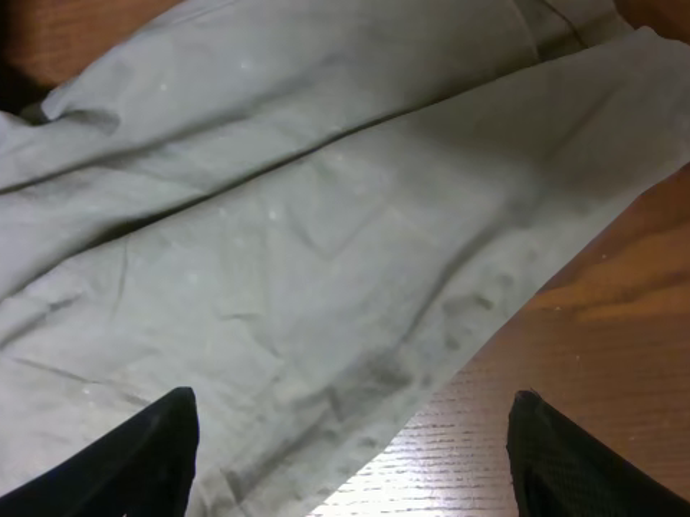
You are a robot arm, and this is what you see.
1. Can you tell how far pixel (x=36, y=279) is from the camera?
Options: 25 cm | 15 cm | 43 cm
25 cm
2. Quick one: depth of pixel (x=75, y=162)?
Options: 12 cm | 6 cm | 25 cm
25 cm
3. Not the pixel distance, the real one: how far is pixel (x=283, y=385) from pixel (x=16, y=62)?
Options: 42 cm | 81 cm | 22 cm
22 cm
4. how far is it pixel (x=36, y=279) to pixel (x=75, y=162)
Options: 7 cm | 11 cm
7 cm
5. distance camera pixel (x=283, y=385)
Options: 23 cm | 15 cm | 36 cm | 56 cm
23 cm
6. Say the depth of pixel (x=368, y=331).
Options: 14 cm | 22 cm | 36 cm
22 cm
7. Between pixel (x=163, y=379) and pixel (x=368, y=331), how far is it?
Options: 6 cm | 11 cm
11 cm
